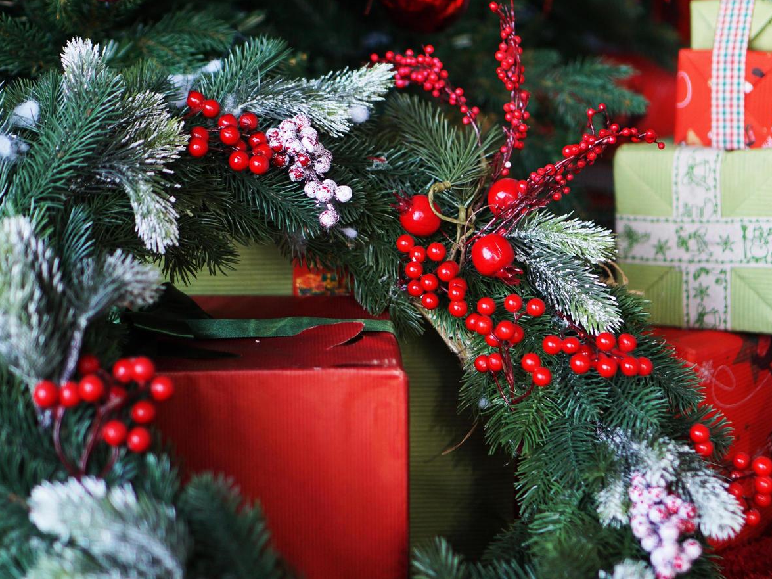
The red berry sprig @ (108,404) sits 75 centimetres from the camera.
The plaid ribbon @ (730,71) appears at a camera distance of 108 centimetres.
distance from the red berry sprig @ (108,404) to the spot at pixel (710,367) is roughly 50 centimetres
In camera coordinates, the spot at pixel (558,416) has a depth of 88 centimetres.
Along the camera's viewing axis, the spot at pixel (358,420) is 85 centimetres out.
